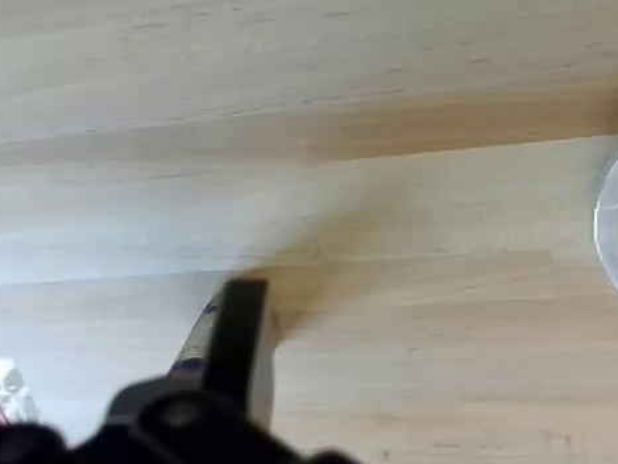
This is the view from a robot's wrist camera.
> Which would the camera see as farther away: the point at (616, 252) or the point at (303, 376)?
point at (303, 376)
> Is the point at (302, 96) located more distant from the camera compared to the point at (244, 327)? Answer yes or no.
yes
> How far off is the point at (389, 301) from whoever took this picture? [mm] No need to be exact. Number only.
565
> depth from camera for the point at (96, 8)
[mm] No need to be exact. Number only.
514
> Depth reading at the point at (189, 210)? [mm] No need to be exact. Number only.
567
